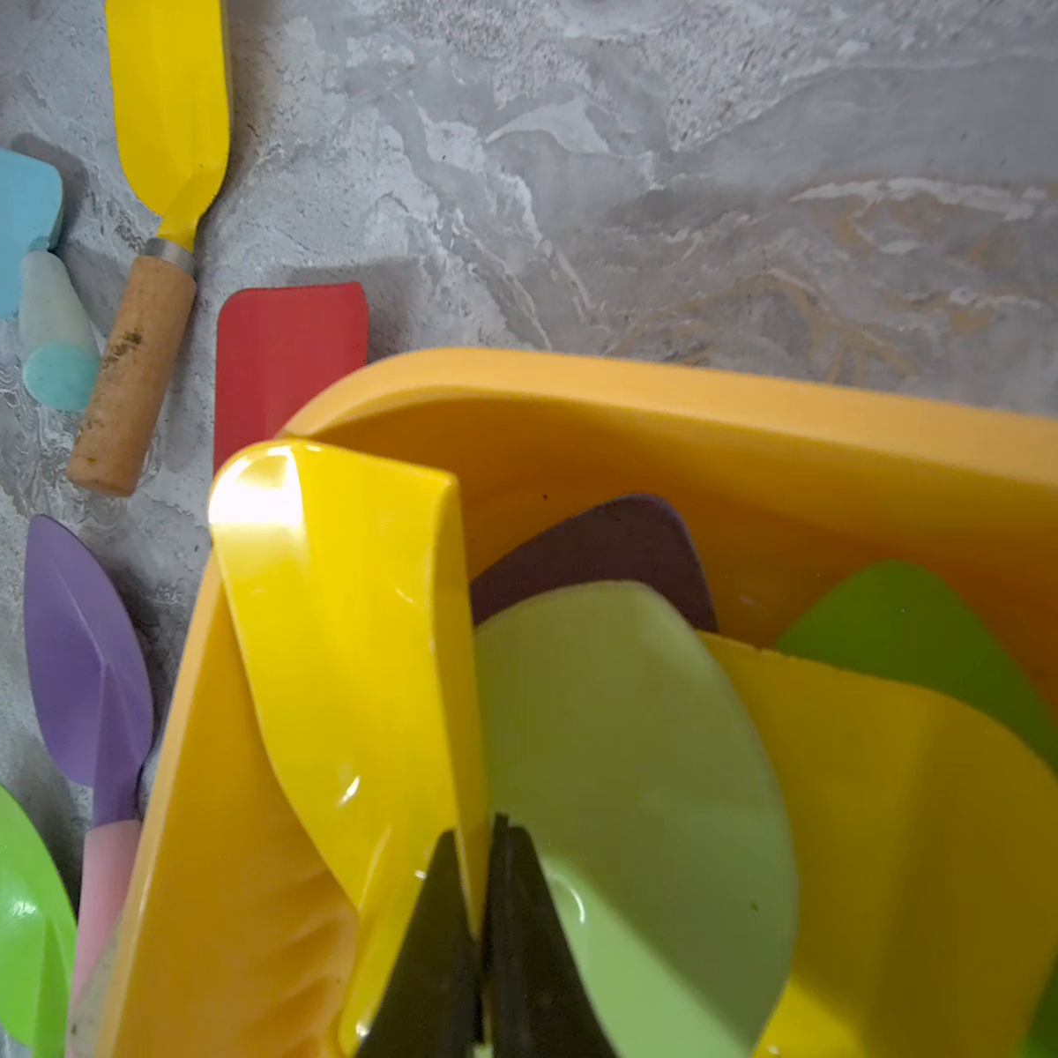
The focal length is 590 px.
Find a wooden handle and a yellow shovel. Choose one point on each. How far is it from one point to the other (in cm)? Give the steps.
Wooden handle: at (137, 368), depth ≈ 20.7 cm
Yellow shovel: at (166, 34), depth ≈ 21.9 cm
Offset in the image plane ≈ 11.9 cm
Depth offset = 21.9 − 20.7 = 1.2 cm
Straight-line distance = √(offset in the image plane² + depth offset²) = √(11.9² + 1.2²) = 12.0 cm
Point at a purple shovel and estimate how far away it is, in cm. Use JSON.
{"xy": [90, 685], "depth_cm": 23.2}
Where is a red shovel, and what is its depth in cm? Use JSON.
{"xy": [289, 332], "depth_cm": 17.7}
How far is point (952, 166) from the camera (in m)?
0.115
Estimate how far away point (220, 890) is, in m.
0.112
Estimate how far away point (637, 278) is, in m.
0.144
